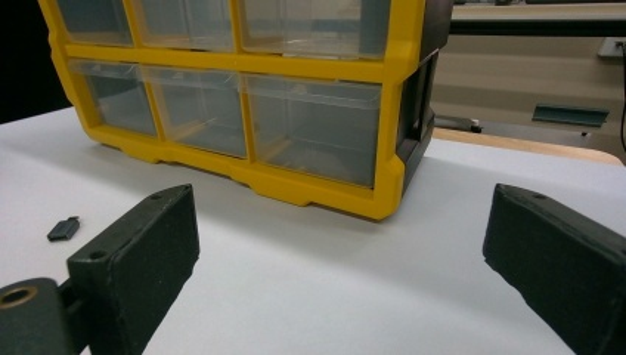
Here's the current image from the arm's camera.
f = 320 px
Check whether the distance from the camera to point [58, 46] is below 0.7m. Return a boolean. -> True
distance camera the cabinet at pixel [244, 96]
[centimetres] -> 26.2cm
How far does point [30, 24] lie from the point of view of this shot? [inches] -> 42.9in
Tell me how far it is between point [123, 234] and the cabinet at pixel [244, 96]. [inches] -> 8.3in
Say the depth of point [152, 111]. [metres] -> 0.326m
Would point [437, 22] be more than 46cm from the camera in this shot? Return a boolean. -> False
